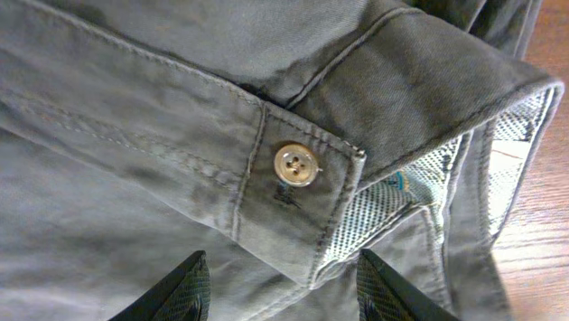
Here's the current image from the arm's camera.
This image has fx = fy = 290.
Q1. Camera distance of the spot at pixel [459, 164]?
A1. 107 mm

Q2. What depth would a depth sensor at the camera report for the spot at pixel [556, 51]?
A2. 158 mm

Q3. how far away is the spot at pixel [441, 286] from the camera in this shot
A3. 155 mm

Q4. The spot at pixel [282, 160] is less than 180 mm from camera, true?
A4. yes

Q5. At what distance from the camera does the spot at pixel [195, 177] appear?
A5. 117 mm

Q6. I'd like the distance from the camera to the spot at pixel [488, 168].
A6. 126 mm

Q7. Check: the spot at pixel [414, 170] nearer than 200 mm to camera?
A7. yes

